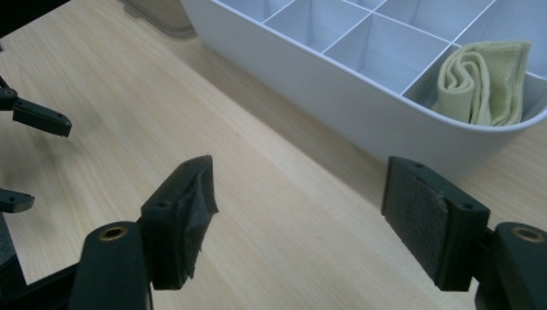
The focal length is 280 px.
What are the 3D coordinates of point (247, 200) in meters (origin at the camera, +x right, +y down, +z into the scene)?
(-0.019, 0.034, 0.211)

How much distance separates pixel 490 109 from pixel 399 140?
0.056 metres

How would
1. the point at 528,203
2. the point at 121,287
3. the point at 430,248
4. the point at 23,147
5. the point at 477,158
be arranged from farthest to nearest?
1. the point at 23,147
2. the point at 528,203
3. the point at 477,158
4. the point at 430,248
5. the point at 121,287

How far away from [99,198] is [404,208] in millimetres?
238

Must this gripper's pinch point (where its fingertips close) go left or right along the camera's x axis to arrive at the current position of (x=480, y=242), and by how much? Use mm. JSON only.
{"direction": "right", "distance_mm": 41}

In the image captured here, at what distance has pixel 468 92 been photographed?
140 millimetres

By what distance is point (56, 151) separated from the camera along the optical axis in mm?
269

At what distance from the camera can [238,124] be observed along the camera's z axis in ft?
0.814

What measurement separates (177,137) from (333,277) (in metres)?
0.173

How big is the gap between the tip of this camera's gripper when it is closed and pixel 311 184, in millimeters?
100

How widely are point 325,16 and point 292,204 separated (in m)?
0.168

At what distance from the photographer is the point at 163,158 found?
24.4cm

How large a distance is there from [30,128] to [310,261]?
31.3 centimetres

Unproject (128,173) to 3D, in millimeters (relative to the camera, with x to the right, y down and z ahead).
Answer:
(-125, 15, 242)

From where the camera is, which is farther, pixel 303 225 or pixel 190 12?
pixel 190 12

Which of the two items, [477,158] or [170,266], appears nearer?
[170,266]

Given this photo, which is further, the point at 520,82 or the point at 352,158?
the point at 352,158

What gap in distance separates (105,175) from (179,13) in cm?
22.6

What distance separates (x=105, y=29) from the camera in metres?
0.363

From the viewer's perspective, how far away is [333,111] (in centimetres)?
19.7

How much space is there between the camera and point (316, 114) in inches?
8.69

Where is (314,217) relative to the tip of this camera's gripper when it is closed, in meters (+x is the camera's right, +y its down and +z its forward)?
(0.020, 0.035, 0.084)

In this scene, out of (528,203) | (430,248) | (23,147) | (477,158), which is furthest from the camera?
(23,147)

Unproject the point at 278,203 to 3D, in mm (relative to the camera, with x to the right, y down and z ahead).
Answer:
(4, 35, 206)

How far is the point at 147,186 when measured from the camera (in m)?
0.232

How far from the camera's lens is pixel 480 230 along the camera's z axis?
0.066 m

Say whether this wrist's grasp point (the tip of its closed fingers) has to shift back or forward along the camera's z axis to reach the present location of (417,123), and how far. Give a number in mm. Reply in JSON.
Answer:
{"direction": "forward", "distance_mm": 28}
